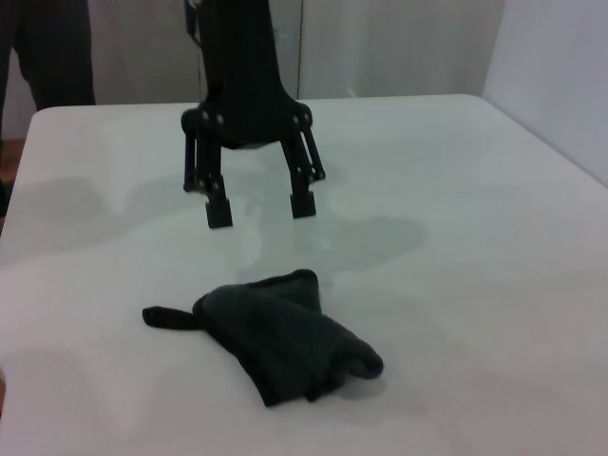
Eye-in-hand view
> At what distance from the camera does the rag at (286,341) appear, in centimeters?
Roughly 35.6 cm from the viewpoint.
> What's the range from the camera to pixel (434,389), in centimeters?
I'd estimate 36.8 cm.
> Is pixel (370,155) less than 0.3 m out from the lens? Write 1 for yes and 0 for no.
0
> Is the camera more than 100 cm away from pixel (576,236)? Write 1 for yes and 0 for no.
0
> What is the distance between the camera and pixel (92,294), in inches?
Maybe 16.7 in.
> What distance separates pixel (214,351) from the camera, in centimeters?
About 38.6 cm.
